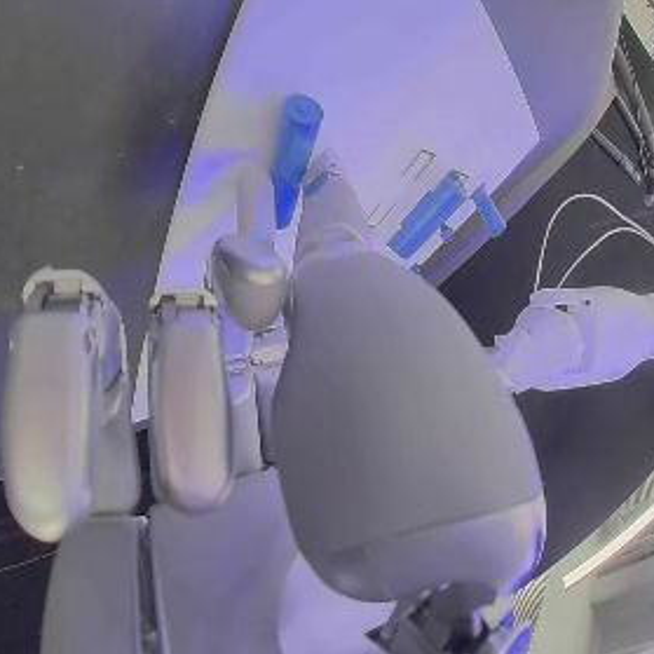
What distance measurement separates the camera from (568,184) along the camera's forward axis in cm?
60.7

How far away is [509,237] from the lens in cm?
74.7

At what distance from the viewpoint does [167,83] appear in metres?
0.073

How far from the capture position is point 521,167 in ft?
1.207

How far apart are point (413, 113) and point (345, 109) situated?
0.162ft

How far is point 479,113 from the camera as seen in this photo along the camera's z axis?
0.181 meters

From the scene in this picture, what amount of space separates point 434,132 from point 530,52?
94 mm

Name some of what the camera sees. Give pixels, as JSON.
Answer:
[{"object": "small blue peg", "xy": [294, 144]}]

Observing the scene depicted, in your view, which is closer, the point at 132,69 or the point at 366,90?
the point at 132,69

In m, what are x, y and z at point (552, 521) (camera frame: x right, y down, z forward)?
(0.823, 0.596, 0.939)

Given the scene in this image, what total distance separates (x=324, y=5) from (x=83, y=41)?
0.228 ft

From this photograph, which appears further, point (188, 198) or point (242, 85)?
point (188, 198)

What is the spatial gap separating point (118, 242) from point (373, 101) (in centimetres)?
11.8

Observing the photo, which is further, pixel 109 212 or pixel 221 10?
pixel 109 212

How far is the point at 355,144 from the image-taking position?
139mm

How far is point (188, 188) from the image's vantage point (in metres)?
0.107

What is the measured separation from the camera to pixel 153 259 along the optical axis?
0.128 m

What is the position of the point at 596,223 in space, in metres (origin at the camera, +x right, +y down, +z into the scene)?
(0.660, -0.178, 0.593)
